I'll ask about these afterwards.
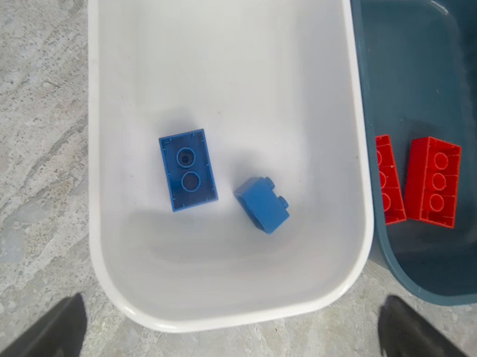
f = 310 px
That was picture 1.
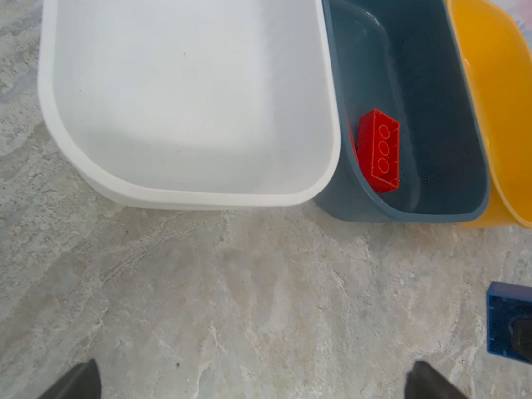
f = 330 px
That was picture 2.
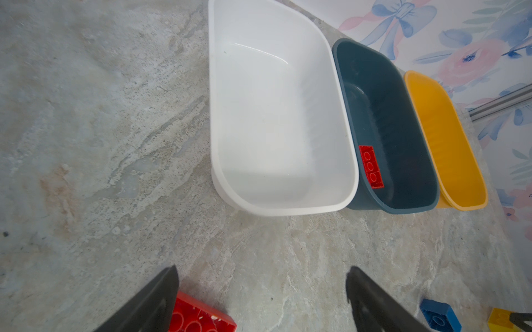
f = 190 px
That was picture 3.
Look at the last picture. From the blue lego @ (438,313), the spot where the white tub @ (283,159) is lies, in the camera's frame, 0.222 m left, 0.202 m up and 0.014 m back.
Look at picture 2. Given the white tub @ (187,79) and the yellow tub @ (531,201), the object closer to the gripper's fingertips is the white tub.
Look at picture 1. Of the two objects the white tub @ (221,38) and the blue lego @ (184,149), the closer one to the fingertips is the blue lego.
